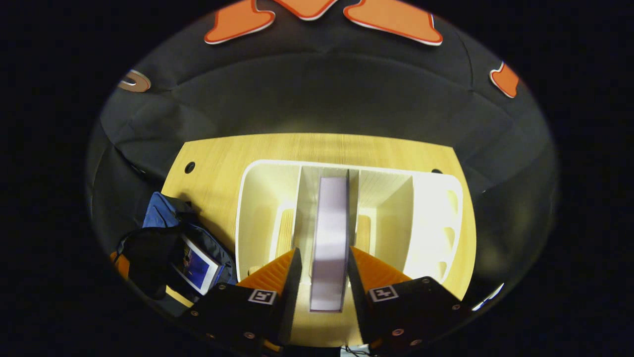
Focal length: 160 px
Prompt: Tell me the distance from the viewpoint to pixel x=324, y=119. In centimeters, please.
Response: Around 37.6 centimeters.

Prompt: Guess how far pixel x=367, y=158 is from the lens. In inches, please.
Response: Around 16.0 inches.

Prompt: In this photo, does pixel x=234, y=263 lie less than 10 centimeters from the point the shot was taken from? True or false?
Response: False.

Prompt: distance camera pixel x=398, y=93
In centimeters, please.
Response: Around 24.8 centimeters.

